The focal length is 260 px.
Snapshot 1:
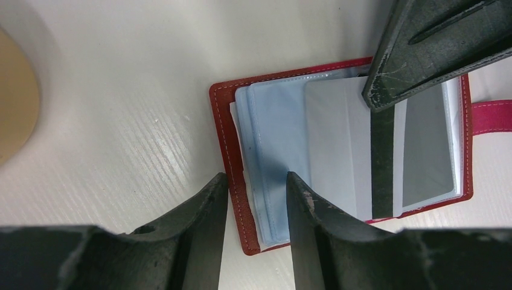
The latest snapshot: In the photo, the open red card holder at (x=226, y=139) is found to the left of the gripper.
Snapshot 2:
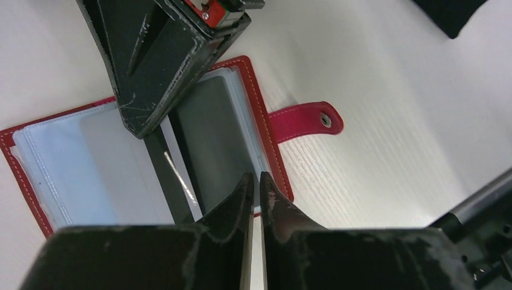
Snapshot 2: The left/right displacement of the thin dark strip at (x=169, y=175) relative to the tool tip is 0.054 meters to the left.
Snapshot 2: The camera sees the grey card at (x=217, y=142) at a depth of 0.162 meters.
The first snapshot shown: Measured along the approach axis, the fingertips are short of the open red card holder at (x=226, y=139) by 0.014 meters.
